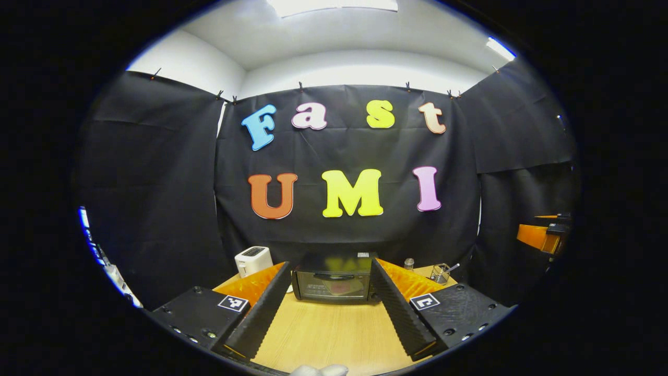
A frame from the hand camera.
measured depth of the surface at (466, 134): 826 millimeters.
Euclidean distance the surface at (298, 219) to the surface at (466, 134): 1306 millimeters.
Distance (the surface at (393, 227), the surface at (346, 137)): 655 millimeters.
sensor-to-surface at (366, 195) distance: 925 millimeters.
